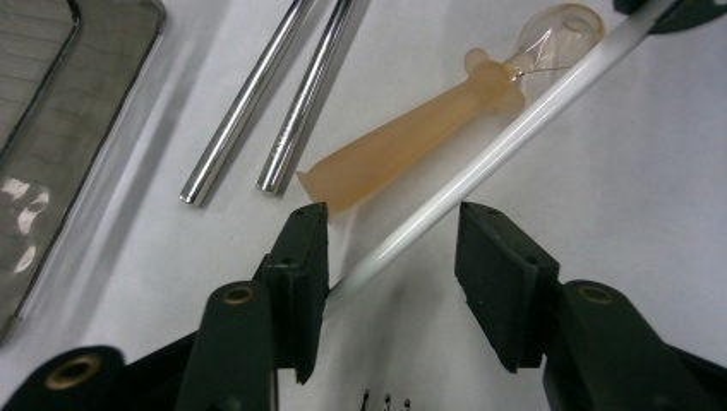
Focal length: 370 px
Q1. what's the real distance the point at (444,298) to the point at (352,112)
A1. 8 cm.

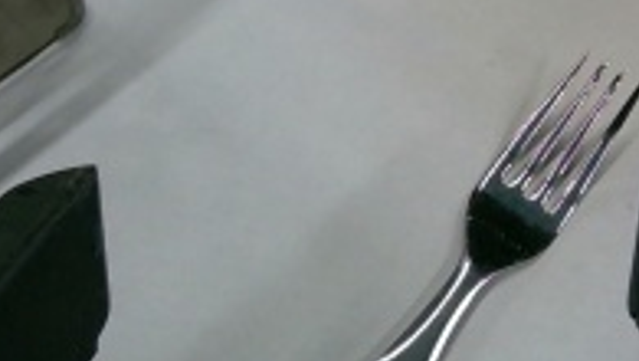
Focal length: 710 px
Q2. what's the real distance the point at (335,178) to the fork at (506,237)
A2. 5 cm.

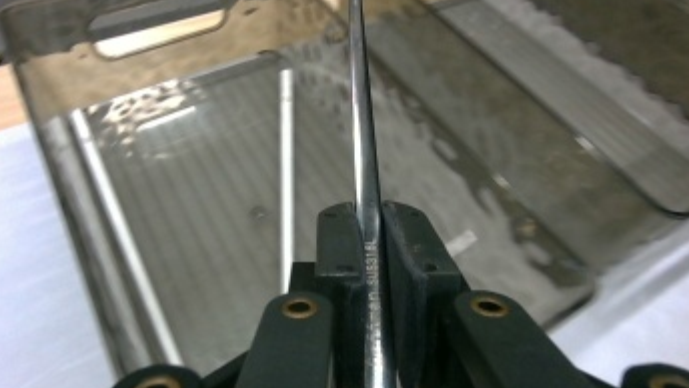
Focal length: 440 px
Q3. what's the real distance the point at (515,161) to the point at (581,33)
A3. 17 cm.

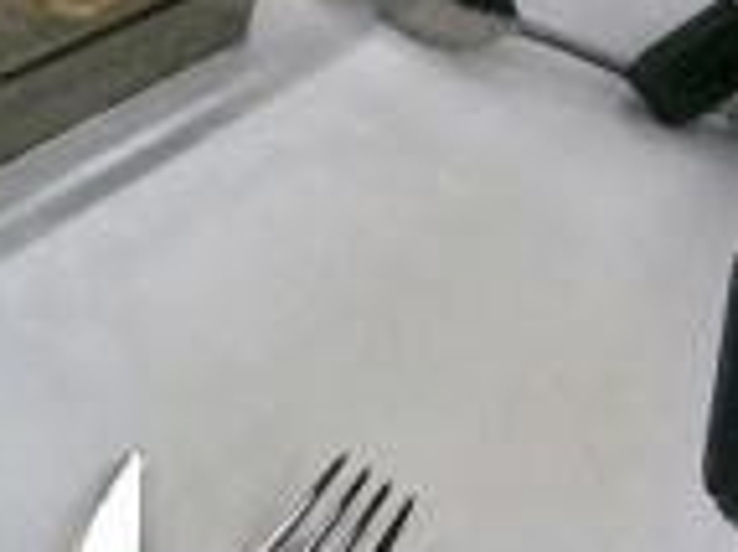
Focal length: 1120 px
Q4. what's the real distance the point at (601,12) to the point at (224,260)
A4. 21 cm.

